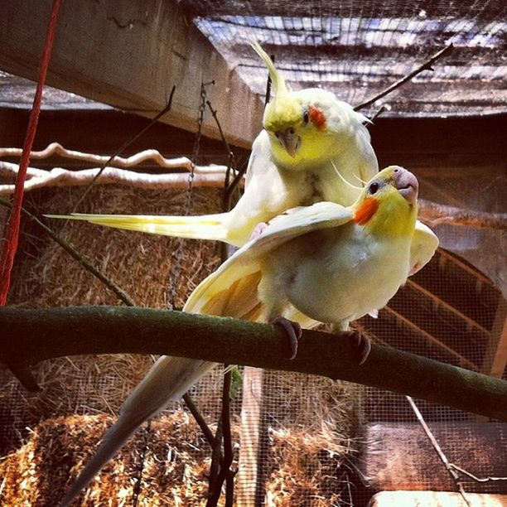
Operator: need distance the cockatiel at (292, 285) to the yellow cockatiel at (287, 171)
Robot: distance from the cockatiel at (292, 285) to the yellow cockatiel at (287, 171) is roughly 10.5 cm
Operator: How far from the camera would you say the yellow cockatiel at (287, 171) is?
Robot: The yellow cockatiel at (287, 171) has a depth from the camera of 69.3 cm.
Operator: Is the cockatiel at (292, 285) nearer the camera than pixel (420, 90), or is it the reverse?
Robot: Between the cockatiel at (292, 285) and pixel (420, 90), the one that comes first in depth is the cockatiel at (292, 285).
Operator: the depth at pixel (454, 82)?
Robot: From the lens, pixel (454, 82) is about 100.3 cm away.
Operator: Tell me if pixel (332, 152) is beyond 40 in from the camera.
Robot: No.
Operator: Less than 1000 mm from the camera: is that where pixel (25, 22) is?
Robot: Yes.
